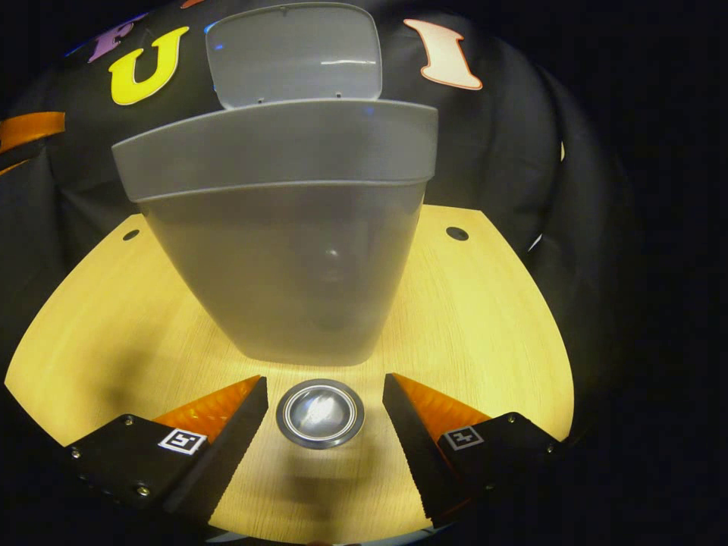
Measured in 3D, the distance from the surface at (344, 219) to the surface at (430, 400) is 4.4 inches.
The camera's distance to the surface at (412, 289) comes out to 13.2 inches.
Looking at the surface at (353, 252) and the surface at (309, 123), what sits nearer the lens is the surface at (309, 123).
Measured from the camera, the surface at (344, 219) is 4.0 inches away.
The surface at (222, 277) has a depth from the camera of 4.9 inches.
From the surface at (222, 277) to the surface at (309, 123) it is 4.2 inches.
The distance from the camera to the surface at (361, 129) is 2.9 inches.
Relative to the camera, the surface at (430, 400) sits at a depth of 4.3 inches.
